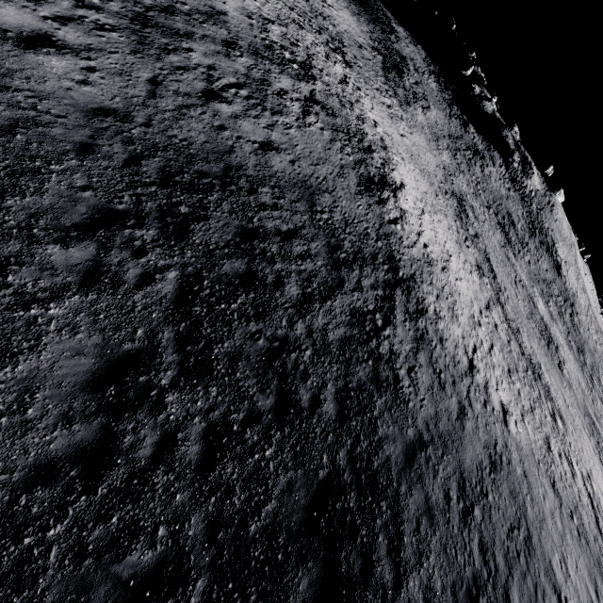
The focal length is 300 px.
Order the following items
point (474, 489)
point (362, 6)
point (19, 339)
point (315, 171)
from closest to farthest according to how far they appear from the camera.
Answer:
1. point (19, 339)
2. point (474, 489)
3. point (315, 171)
4. point (362, 6)

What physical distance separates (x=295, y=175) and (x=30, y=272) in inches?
419

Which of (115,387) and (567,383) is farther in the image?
(567,383)

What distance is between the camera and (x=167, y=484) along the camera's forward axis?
6191 millimetres

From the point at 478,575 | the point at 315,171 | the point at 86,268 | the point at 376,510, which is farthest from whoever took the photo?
the point at 315,171

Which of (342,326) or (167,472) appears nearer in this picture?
(167,472)

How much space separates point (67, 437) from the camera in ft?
18.8

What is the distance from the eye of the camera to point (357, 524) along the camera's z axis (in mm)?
7914

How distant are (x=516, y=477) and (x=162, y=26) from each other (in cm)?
2510

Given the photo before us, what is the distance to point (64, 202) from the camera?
25.1 feet

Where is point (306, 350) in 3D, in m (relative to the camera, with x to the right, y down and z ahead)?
(0.17, 1.57, 9.77)

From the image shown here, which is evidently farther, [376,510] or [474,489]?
[474,489]

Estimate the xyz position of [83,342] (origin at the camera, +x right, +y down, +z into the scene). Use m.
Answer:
(-4.75, 0.89, 6.57)

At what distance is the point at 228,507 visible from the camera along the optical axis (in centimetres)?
657

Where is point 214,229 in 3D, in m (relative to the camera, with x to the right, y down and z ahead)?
(-2.87, -2.37, 9.91)

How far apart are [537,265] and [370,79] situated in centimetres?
4221

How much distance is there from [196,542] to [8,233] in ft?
25.4

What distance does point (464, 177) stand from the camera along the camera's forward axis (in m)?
47.3

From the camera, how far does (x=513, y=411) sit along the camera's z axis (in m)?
17.2

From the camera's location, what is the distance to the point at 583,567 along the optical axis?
13.9 m

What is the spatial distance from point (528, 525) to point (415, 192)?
22.6 meters

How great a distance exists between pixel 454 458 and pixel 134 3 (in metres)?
22.2

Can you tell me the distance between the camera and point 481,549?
9953 millimetres
